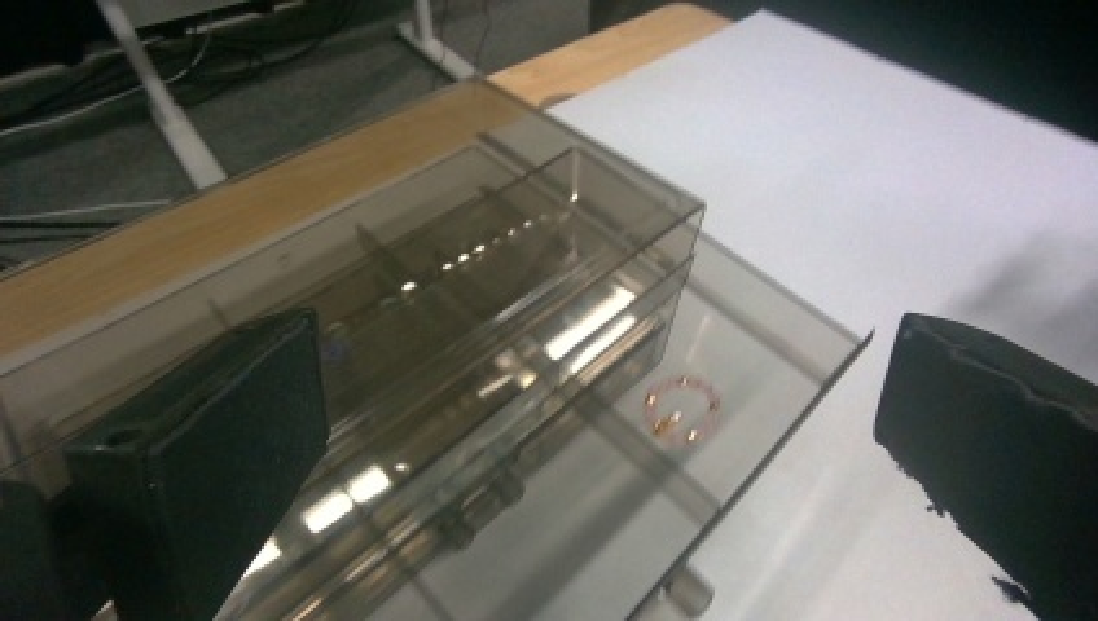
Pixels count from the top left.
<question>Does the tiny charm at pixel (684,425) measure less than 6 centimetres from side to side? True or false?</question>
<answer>True.</answer>
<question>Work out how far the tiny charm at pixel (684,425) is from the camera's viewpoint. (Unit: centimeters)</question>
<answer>Around 26.5 centimetres.</answer>
